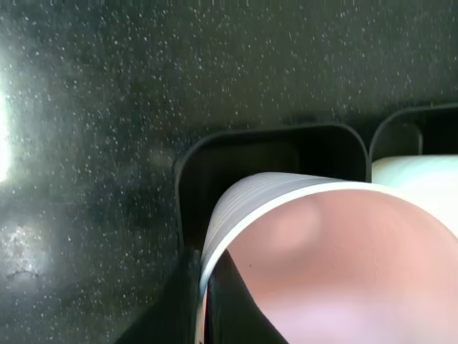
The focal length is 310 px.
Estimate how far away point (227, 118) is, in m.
0.166
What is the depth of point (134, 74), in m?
0.151
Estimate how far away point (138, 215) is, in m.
0.161
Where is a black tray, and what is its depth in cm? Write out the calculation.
Position in the image: (320, 149)
Edge pixels: (178, 203), (353, 132)
Apparent size = sqrt((353 - 178)**2 + (203 - 132)**2) = 189 px
Actual size ~ 9.0 cm
Distance = focal length * actual size / apparent size = 310 * 9.0 / 189 = 14.8 cm
